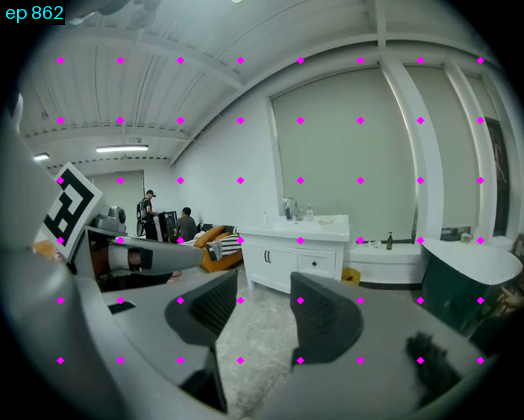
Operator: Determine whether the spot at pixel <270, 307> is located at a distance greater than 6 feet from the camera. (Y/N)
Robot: N
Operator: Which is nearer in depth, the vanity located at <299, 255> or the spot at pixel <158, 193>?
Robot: the vanity located at <299, 255>
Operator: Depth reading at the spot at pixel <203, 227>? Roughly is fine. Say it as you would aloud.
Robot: nine feet
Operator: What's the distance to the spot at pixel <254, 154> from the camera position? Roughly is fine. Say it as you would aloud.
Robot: five feet
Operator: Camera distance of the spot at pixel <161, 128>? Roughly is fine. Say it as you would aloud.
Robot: six feet
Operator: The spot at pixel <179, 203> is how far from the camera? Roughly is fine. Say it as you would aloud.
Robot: twelve feet
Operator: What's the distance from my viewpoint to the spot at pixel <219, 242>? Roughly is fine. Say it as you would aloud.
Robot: five feet
